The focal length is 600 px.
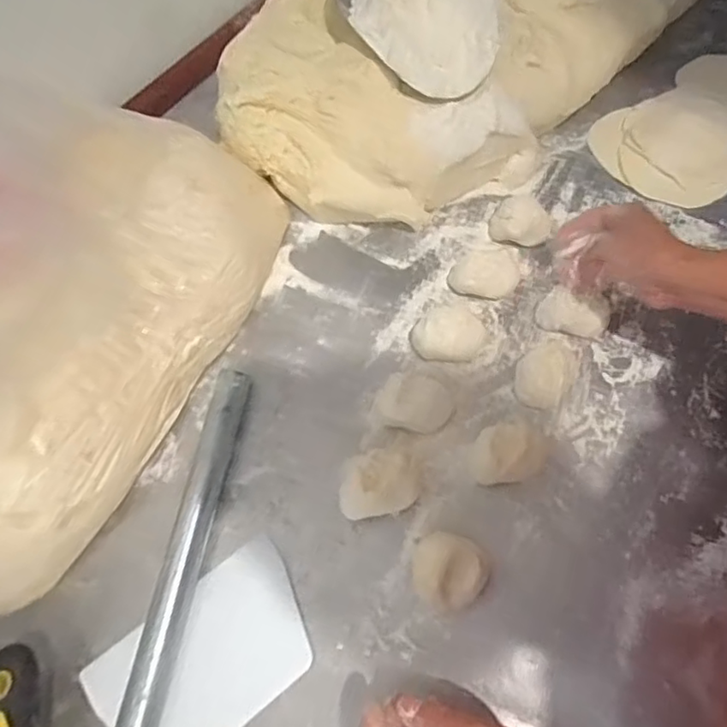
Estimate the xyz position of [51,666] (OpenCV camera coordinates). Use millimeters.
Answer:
(-217, 217, 524)

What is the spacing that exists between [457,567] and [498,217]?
1.061 feet

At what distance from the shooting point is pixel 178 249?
0.557 m

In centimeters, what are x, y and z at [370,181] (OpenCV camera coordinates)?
(1.0, -17.7, 56.7)

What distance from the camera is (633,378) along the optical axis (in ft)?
1.699

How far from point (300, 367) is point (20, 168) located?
263 mm

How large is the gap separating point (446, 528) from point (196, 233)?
1.104 feet

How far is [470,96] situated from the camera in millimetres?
540

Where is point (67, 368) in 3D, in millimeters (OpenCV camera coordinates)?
(-216, -1, 512)

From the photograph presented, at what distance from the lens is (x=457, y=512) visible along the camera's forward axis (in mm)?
496

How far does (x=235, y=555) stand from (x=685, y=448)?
1.252 ft

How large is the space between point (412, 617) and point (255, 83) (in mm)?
506

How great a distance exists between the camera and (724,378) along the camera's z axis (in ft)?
1.636

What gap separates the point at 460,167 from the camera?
564 millimetres

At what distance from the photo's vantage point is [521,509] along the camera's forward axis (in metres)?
0.491

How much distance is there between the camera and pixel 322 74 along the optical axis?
57.4 centimetres

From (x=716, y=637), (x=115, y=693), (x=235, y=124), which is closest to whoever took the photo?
(x=716, y=637)

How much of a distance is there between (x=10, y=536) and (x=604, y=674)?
0.436 m

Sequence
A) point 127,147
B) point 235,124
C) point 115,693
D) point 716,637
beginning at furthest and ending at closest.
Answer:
point 235,124 → point 127,147 → point 115,693 → point 716,637

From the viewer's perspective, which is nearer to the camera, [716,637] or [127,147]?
[716,637]

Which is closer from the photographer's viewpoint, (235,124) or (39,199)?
(39,199)

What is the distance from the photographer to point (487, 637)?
466mm

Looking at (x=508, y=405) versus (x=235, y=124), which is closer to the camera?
(x=508, y=405)
